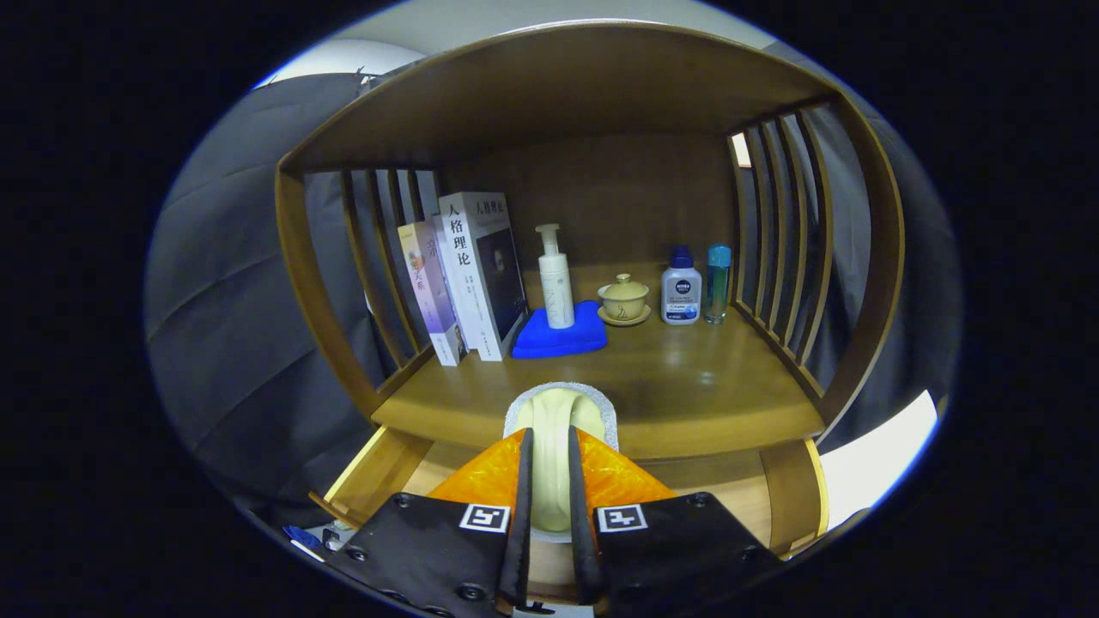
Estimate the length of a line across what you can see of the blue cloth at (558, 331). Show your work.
Physical span ≈ 12.9 cm
Opposite edges: (516, 339), (603, 323)
Apparent span = √((603 - 516)² + (339 - 323)²) = 88 px
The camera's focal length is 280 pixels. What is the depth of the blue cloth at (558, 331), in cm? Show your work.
Depth = focal length · physical span / apparent span = 280 · 12.9 / 88 = 41.0 cm
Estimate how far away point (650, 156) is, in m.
0.374
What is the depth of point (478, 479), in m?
0.086
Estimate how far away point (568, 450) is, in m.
0.111
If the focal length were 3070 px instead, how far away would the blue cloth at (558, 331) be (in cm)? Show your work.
Depth = focal length · physical span / apparent span = 3070 · 12.9 / 88 = 450.0 cm
